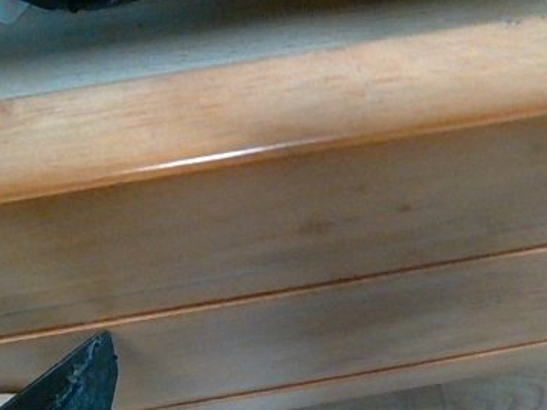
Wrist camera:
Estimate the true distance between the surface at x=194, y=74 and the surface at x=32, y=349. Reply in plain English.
A straight line from the surface at x=194, y=74 to the surface at x=32, y=349 would be 2.4 inches long.
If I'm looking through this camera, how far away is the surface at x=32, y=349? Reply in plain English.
The estimated depth of the surface at x=32, y=349 from the camera is 4.1 inches.
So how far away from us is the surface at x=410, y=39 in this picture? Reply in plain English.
Along the camera's viewing axis, the surface at x=410, y=39 is 2.8 inches out.
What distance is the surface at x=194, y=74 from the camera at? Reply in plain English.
Seen from the camera, the surface at x=194, y=74 lies at a depth of 2.8 inches.
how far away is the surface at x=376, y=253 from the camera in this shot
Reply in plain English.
From where the picture was taken, the surface at x=376, y=253 is about 3.4 inches away.
